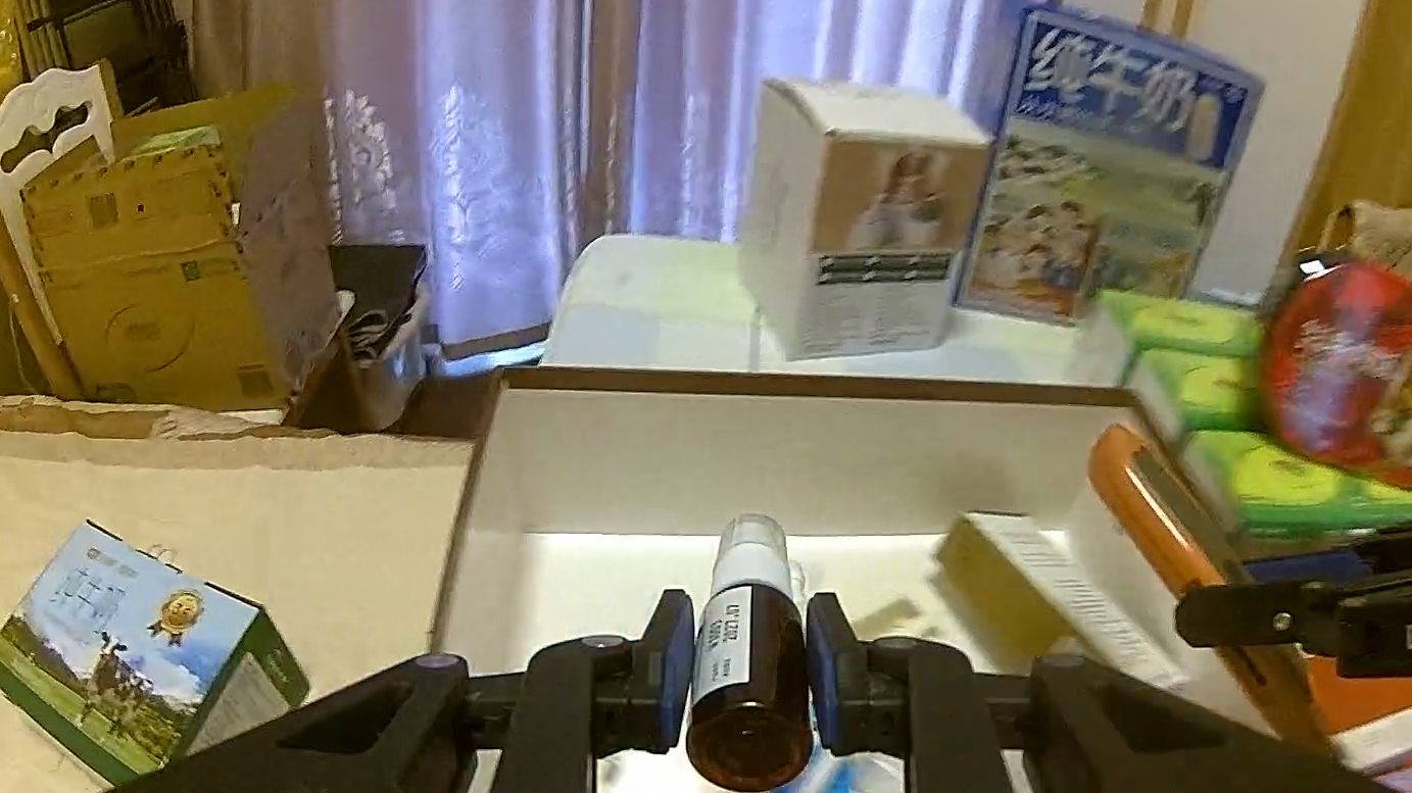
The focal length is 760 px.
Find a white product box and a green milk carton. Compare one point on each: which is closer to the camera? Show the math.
White product box: pixel (859, 214), depth: about 50.6 cm
Green milk carton: pixel (144, 653), depth: about 44.7 cm
Comparison: 44.7 < 50.6
Closer: green milk carton
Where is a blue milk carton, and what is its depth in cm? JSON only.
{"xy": [1114, 163], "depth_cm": 56.1}
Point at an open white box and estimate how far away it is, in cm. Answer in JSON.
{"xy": [675, 439], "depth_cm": 38.0}
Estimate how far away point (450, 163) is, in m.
1.447
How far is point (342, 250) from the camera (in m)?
1.473
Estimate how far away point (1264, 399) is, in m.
0.393
